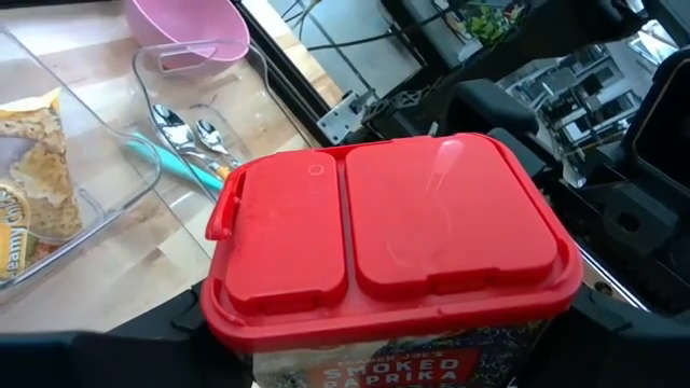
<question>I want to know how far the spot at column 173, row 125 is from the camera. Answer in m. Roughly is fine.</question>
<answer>It's about 0.41 meters away.</answer>
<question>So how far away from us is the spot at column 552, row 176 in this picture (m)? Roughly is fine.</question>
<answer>It's about 0.13 meters away.</answer>
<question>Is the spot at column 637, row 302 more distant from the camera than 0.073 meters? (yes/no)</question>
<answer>Yes</answer>
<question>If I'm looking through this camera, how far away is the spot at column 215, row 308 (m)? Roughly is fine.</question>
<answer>Depth: 0.06 meters.</answer>
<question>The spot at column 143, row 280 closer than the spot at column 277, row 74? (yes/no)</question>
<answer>Yes</answer>
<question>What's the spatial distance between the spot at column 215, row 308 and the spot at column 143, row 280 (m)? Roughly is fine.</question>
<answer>Approximately 0.32 meters.</answer>
